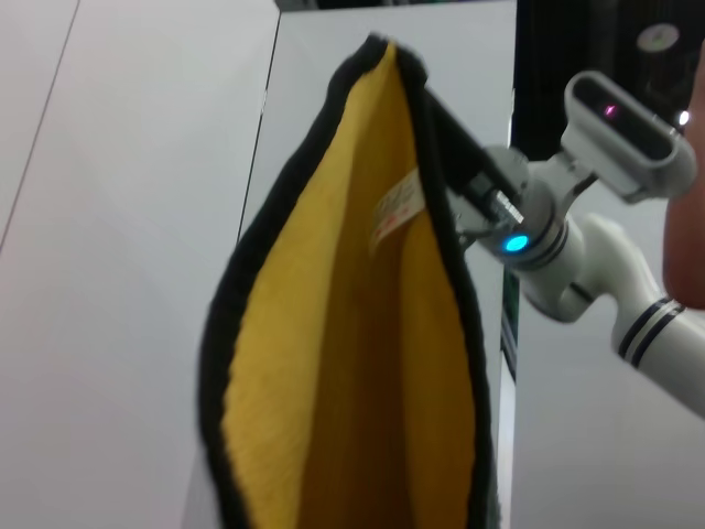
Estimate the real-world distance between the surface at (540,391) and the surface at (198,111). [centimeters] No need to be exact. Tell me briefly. My estimate is 72 cm.
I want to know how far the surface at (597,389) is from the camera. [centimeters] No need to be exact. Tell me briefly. Roughly 114 cm from the viewpoint.
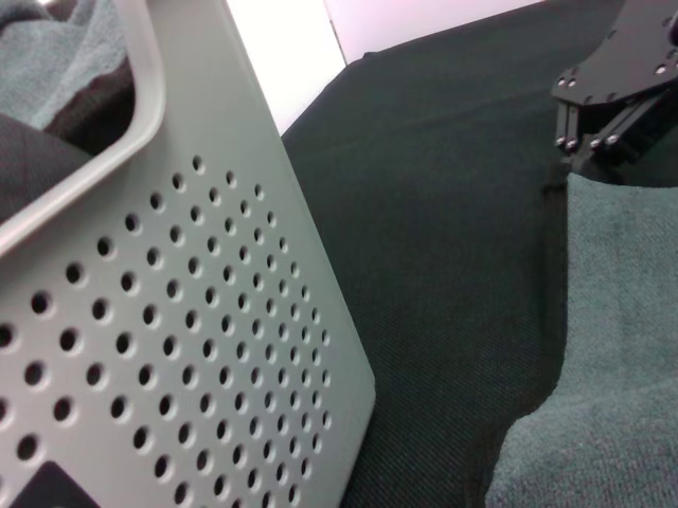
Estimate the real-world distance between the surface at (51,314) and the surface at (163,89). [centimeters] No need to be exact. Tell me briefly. My estimate is 6 cm.
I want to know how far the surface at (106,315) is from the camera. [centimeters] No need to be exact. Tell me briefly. Roughly 14 cm from the viewpoint.
